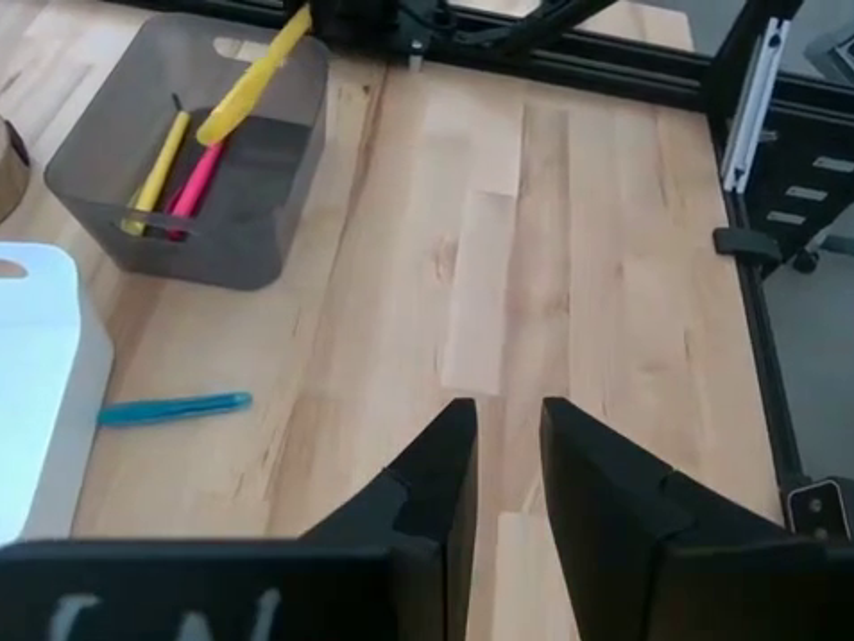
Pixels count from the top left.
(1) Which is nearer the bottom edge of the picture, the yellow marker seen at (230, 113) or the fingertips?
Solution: The fingertips
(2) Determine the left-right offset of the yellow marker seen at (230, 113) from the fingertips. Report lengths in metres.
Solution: left: 0.132
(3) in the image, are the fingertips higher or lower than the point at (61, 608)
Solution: Higher
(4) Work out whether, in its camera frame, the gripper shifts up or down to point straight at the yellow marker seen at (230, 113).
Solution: up
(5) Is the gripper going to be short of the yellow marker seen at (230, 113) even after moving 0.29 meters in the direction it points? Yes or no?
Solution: No
